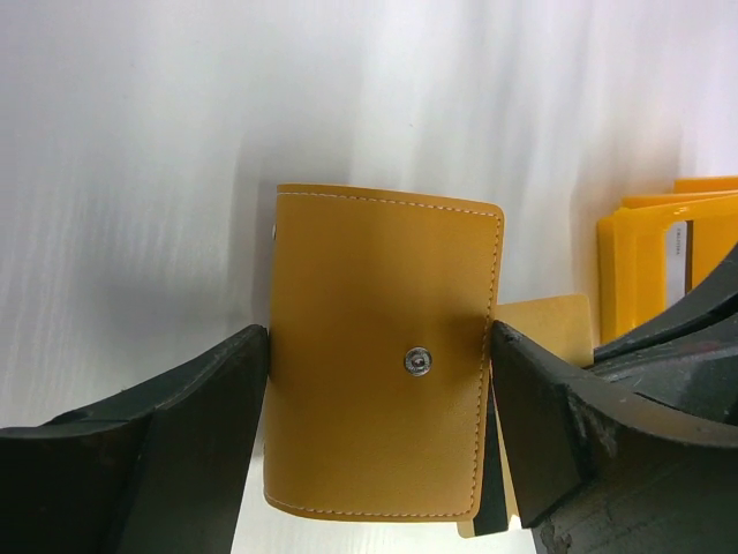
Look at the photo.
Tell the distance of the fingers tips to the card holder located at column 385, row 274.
0.026 m away.
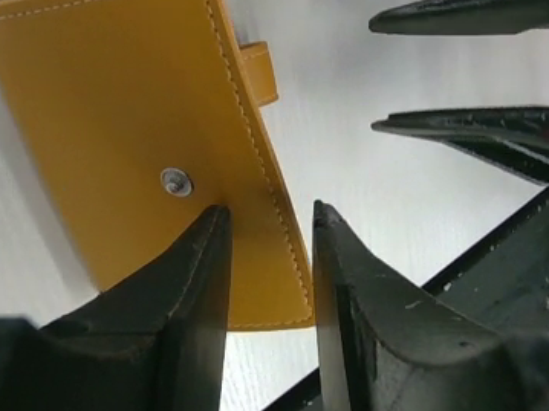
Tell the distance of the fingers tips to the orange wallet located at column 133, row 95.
0.045 m away.
